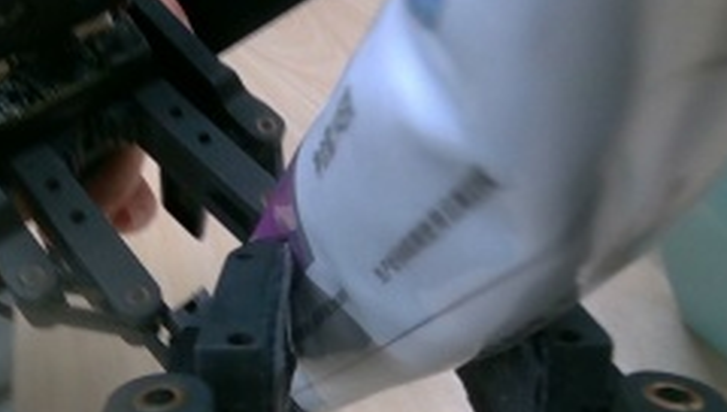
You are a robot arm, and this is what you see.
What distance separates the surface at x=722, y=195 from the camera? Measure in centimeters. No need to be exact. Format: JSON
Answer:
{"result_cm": 14}
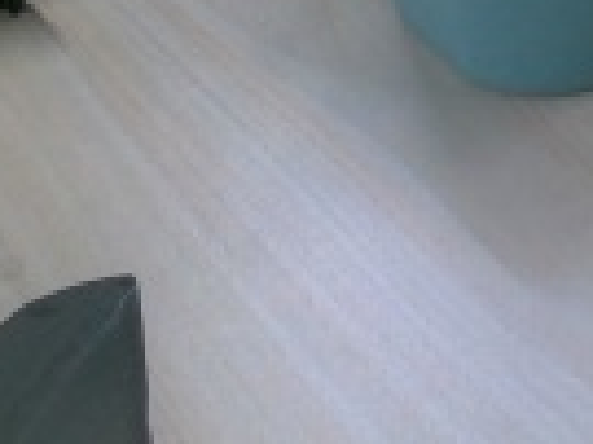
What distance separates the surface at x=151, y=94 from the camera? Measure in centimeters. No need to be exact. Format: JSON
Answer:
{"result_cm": 23}
